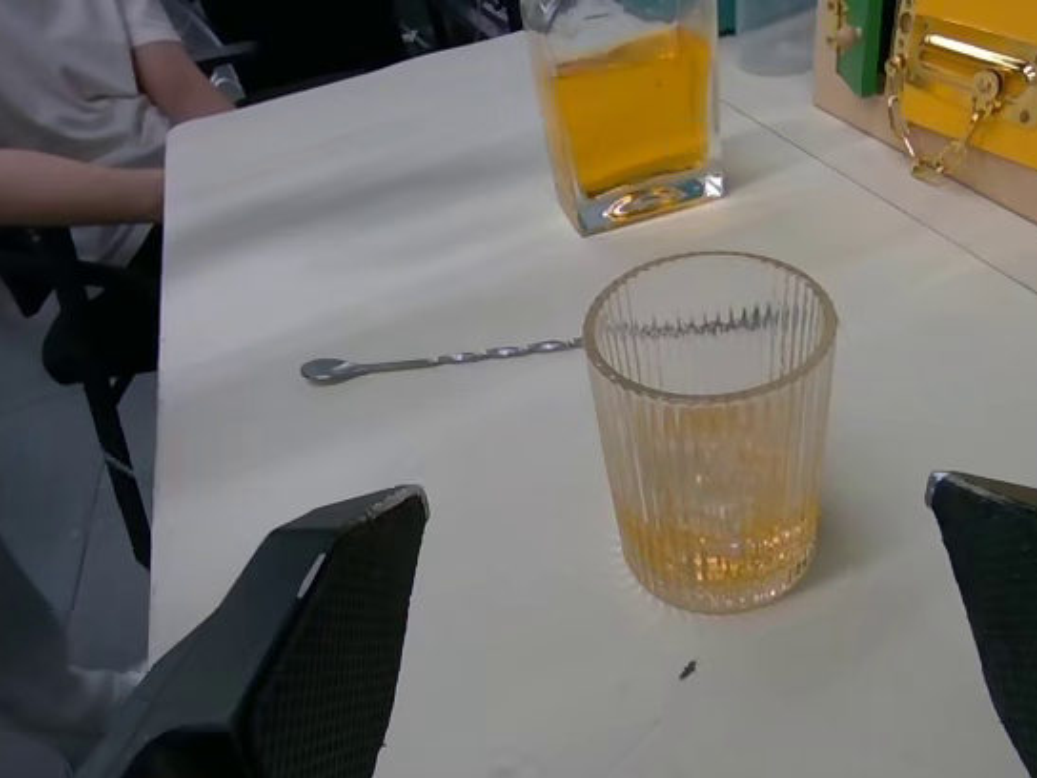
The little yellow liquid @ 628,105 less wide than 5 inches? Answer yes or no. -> yes
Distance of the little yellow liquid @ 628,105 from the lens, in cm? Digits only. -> 38.3
